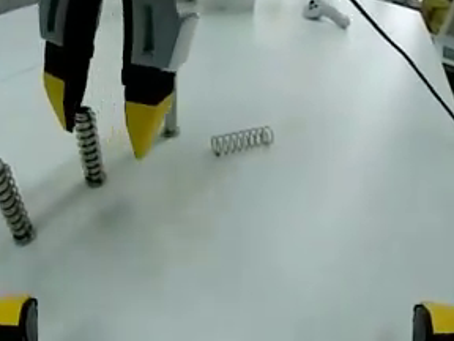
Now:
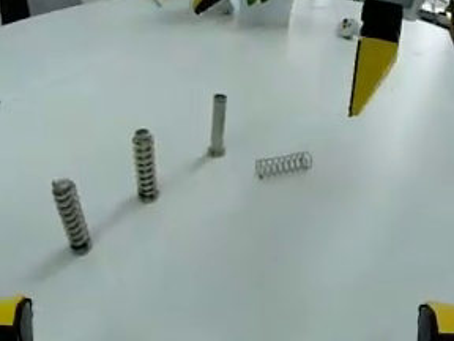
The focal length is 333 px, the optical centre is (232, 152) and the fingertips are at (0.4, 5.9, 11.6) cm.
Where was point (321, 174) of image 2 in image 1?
[284, 149]
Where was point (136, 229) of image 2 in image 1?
[85, 216]
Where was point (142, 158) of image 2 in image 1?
[85, 138]
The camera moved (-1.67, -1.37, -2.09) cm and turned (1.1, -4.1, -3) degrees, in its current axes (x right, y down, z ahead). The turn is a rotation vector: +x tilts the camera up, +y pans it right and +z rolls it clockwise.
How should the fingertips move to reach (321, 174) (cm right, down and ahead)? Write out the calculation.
Same point in image 1: (284, 149)
Lens distortion: small
Without the rotation = (284, 149) rotated by (-1.1, 4.1, 3) degrees = (309, 159)
Disparity in y = 159 − 174 = -15 px
Pixels from centre = 159 − 152 = 7 px
Depth = (focal length × move down − pixels from centre × move ahead) ÷ disparity = (333 × (-1.37) − 7 × (-2.09)) ÷ (-15) = (-456.21 − (-14.63)) ÷ (-15) = -441.58 ÷ (-15) = 29.4 cm
Right of the camera ≈ 8.1 cm
Down from the camera ≈ 2.0 cm
From the fingertips = (right, down, depth) − fingertips = (8.1, 2.0, 29.4) − (0.4, 5.9, 11.6) = (7.7, -3.9, 17.8) cm
Between the fingers? no
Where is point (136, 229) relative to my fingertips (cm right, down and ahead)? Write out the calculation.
Same point in image 1: (85, 216)
Lens distortion: too large to triangulate
Depth by eye ≈ 22.8 cm
Right of the camera ≈ -6.9 cm
Down from the camera ≈ 5.5 cm
From the fingertips = (right, down, depth) − fingertips = (-6.9, 5.5, 22.8) − (0.4, 5.9, 11.6) = (-7.3, -0.4, 11.2) cm
Between the fingers? no
